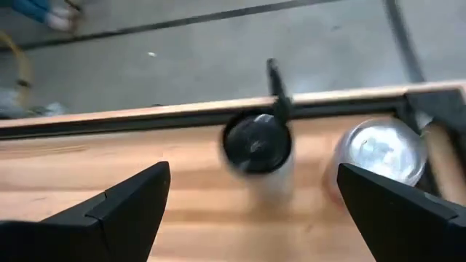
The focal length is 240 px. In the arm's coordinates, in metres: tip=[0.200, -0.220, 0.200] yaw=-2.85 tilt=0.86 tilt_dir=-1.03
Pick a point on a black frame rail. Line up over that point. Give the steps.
Black frame rail: at (145, 119)
Spot straight below the gripper: (291, 218)
Gap right in the picture ≈ -0.218 m
Gap up in the picture ≈ 0.154 m
Picture right, in the arm's axes = (cos(yaw), sin(yaw)) = (cos(-2.85), sin(-2.85)) = (-0.958, -0.287)
Picture up, in the arm's axes = (-sin(yaw), cos(yaw)) = (0.287, -0.958)
Move = gap right · picture right + gap up · picture up = -0.218 · (-0.958, -0.287) + 0.154 · (0.287, -0.958) = (0.253, -0.085) m
Goal = tip + move = (0.200, -0.220) + (0.253, -0.085) = (0.453, -0.305) m
Length of the move = √(0.253² + (-0.085)²) = 0.267 m
Lined up to begin with (within 0.02 m)? 0.267 ≥ 0.02, so no
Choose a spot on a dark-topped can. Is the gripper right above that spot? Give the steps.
Dark-topped can: at (256, 142)
Spot straight below the gripper: (291, 218)
Gap right in the picture ≈ -0.011 m
Gap up in the picture ≈ 0.037 m
Picture right, in the arm's axes = (cos(yaw), sin(yaw)) = (cos(-2.85), sin(-2.85)) = (-0.958, -0.287)
Picture up, in the arm's axes = (-sin(yaw), cos(yaw)) = (0.287, -0.958)
Move = gap right · picture right + gap up · picture up = -0.011 · (-0.958, -0.287) + 0.037 · (0.287, -0.958) = (0.021, -0.032) m
Goal = tip + move = (0.200, -0.220) + (0.021, -0.032) = (0.221, -0.252) m
Length of the move = √(0.021² + (-0.032)²) = 0.038 m
Lined up (within 0.02 m)? 0.038 ≥ 0.02, so no
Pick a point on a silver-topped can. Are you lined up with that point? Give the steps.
Silver-topped can: at (380, 149)
Spot straight below the gripper: (291, 218)
Gap right in the picture ≈ 0.079 m
Gap up in the picture ≈ 0.036 m
Picture right, in the arm's axes = (cos(yaw), sin(yaw)) = (cos(-2.85), sin(-2.85)) = (-0.958, -0.287)
Picture up, in the arm's axes = (-sin(yaw), cos(yaw)) = (0.287, -0.958)
Move = gap right · picture right + gap up · picture up = 0.079 · (-0.958, -0.287) + 0.036 · (0.287, -0.958) = (-0.065, -0.057) m
Goal = tip + move = (0.200, -0.220) + (-0.065, -0.057) = (0.135, -0.277) m
Length of the move = √((-0.065)² + (-0.057)²) = 0.086 m
Lined up (within 0.02 m)? 0.086 ≥ 0.02, so no
